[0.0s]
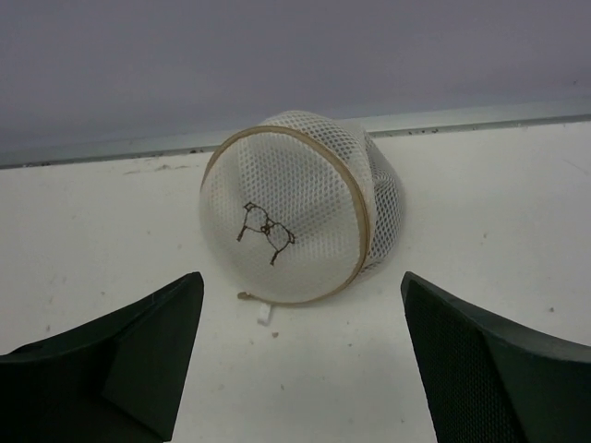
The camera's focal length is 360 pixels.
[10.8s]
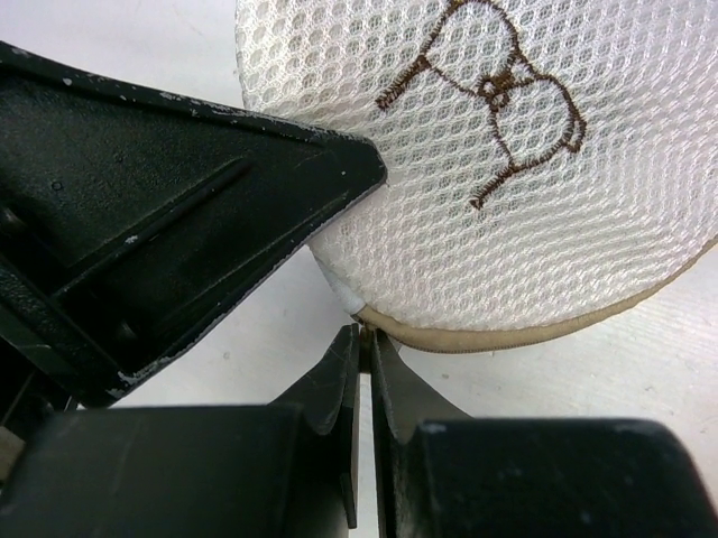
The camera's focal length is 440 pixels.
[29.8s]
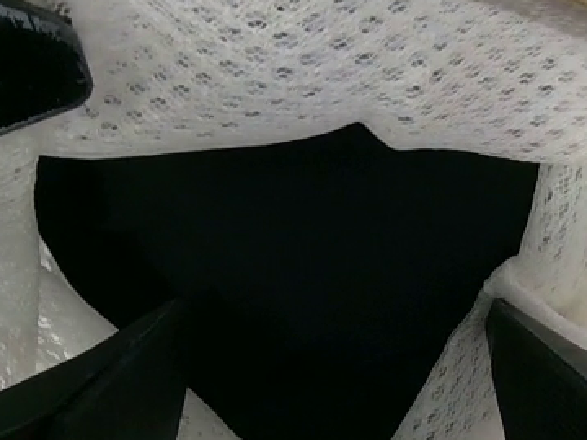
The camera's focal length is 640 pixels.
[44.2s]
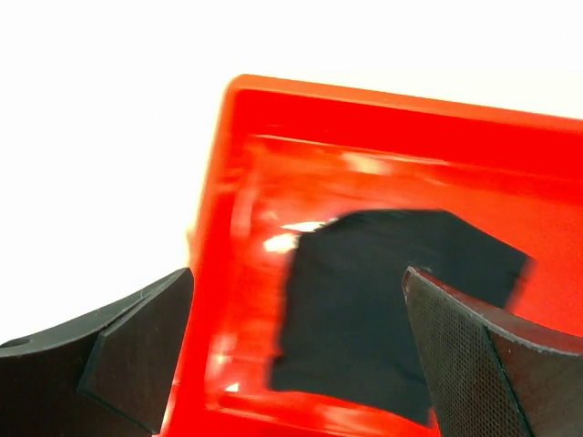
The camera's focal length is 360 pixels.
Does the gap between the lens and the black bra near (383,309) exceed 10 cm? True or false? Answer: true
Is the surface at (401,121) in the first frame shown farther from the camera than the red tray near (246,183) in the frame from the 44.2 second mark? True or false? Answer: true
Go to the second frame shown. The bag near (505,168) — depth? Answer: about 12.9 cm
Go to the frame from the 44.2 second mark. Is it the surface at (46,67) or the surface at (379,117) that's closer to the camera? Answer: the surface at (379,117)
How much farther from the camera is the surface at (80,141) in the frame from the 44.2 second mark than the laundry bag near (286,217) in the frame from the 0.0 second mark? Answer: 5.0 cm
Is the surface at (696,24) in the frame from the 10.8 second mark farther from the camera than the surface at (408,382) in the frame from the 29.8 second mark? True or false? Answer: false
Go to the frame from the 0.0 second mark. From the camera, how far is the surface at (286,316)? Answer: about 35.0 cm
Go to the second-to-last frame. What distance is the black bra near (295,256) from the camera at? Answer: about 15.8 cm
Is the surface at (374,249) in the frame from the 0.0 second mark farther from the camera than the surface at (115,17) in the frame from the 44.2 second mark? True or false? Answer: false
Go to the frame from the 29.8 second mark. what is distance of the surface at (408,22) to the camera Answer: about 9.6 cm
